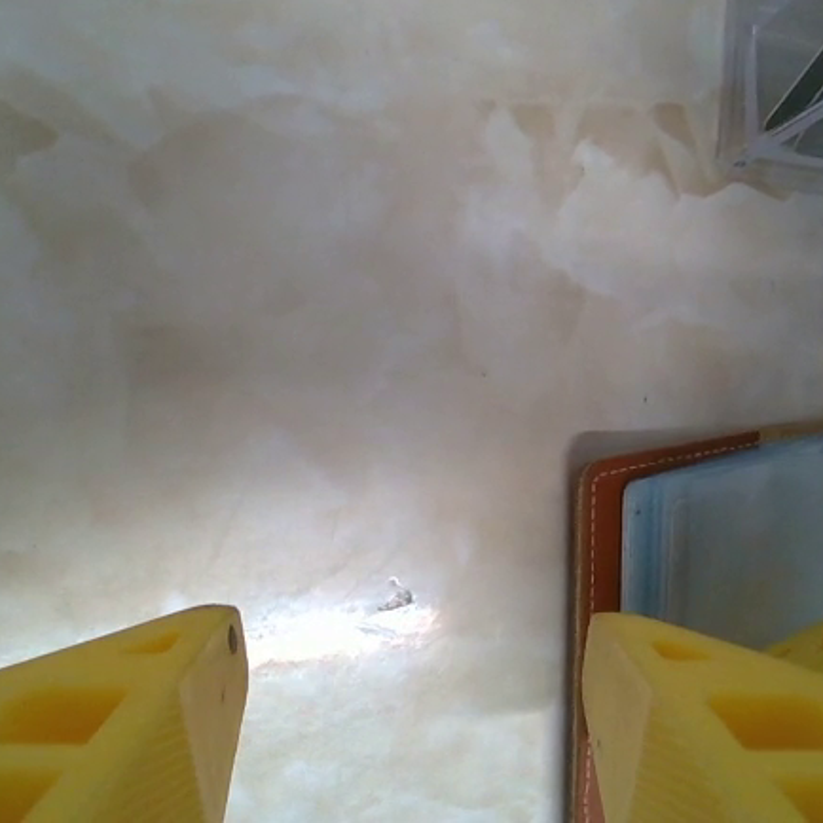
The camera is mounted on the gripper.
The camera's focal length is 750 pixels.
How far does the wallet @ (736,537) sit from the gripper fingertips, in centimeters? 11.2 cm in a straight line.
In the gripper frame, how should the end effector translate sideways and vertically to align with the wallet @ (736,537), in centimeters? Move the gripper 7.6 cm right and 4.0 cm down.
